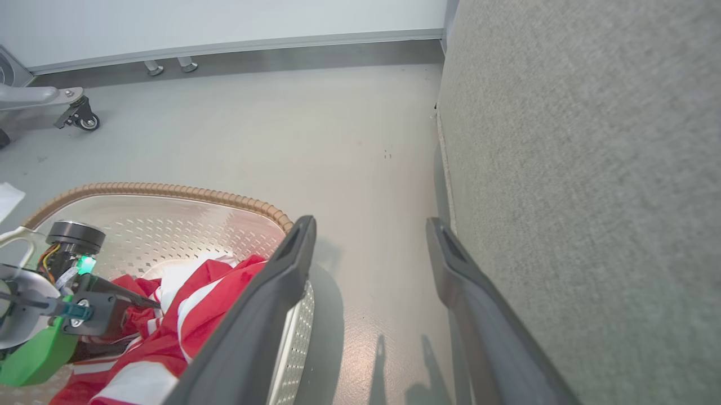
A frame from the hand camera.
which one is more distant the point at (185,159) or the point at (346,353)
the point at (185,159)
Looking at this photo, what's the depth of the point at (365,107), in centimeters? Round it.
52 centimetres
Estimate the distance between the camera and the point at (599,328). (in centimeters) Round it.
8 centimetres
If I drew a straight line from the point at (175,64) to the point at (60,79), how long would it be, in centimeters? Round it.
34 centimetres
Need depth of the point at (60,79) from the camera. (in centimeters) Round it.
68 centimetres
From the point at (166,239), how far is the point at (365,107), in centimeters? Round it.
38 centimetres
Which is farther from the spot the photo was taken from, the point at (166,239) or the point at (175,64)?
the point at (175,64)
